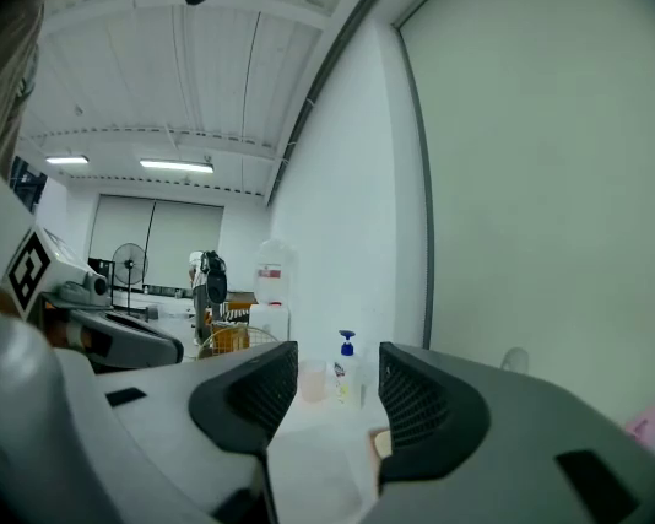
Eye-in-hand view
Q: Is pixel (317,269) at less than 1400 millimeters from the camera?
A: yes
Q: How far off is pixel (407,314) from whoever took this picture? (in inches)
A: 16.8 inches
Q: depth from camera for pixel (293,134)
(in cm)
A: 211.3 centimeters
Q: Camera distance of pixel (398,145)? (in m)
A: 0.450 meters
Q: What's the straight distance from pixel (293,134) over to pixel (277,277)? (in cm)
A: 192.7 centimeters
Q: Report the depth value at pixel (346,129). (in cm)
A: 74.4 centimeters
